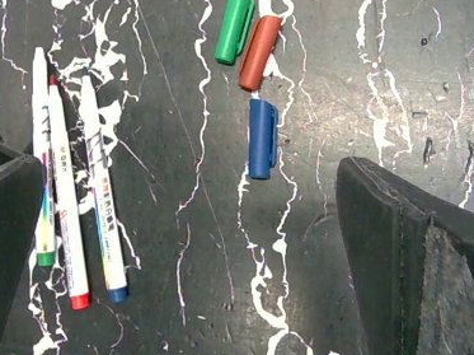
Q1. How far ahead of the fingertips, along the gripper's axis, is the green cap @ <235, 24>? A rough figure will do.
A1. 128 millimeters ahead.

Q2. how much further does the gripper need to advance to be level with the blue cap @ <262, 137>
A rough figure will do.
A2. Approximately 73 millimeters.

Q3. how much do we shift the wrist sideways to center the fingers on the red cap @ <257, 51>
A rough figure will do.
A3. Probably 32 millimeters to the right.

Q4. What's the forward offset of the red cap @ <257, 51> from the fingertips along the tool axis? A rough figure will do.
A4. Roughly 112 millimeters ahead of the tips.

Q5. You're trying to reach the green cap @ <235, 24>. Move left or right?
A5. Right, that's it.

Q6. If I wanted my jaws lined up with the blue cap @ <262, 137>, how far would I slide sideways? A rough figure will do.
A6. Roughly 34 millimeters to the right for the blue cap @ <262, 137>.

